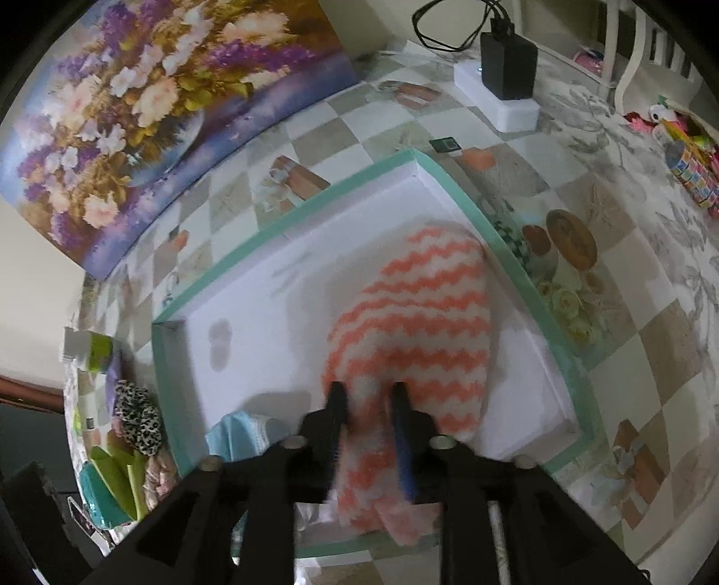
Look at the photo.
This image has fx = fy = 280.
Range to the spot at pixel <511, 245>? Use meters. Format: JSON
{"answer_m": 0.17}
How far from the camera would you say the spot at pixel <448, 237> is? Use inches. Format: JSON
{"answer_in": 6}
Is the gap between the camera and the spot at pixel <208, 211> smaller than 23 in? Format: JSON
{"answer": true}
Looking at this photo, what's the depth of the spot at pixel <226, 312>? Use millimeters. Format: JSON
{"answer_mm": 223}
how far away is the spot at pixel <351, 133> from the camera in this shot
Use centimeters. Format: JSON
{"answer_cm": 24}
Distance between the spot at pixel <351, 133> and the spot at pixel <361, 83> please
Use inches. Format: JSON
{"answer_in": 5}
